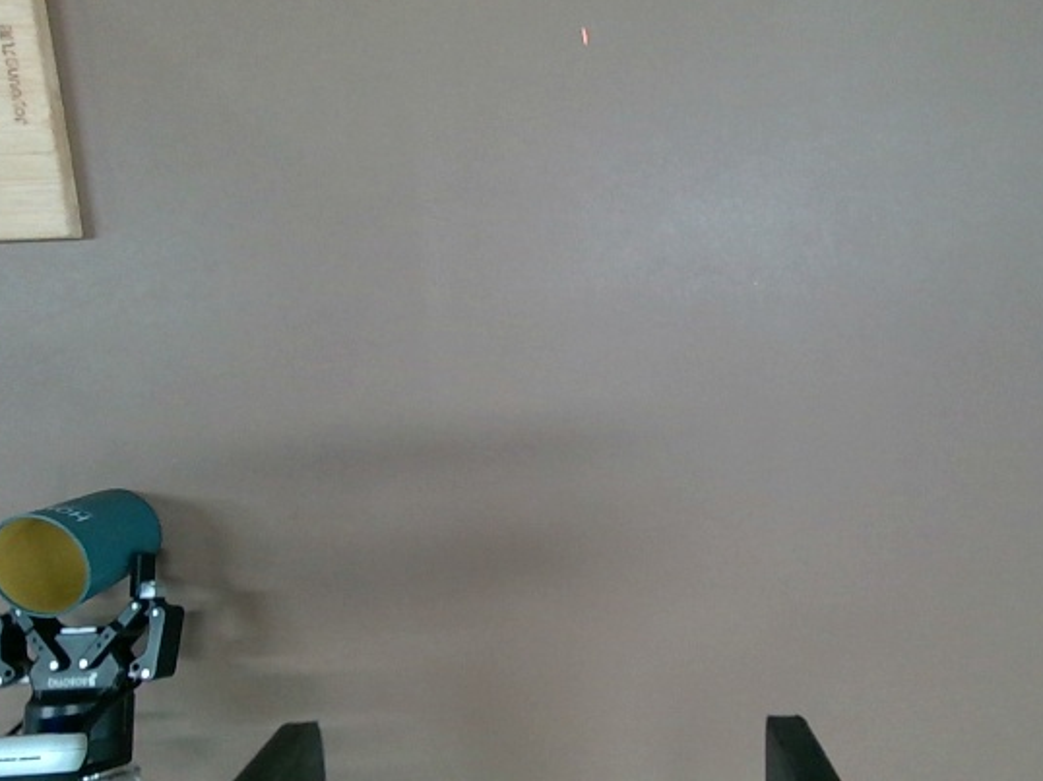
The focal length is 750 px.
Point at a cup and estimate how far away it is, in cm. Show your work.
Location: (51, 557)
Opposite edges: (49, 506), (94, 596)
Apparent size = sqrt((94 - 49)**2 + (596 - 506)**2) = 101 px
Actual size ~ 7.4 cm
Depth = focal length * actual size / apparent size = 750 * 7.4 / 101 = 55.0 cm
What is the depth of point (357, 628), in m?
0.665
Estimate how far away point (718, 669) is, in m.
0.663
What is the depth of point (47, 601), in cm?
54.7
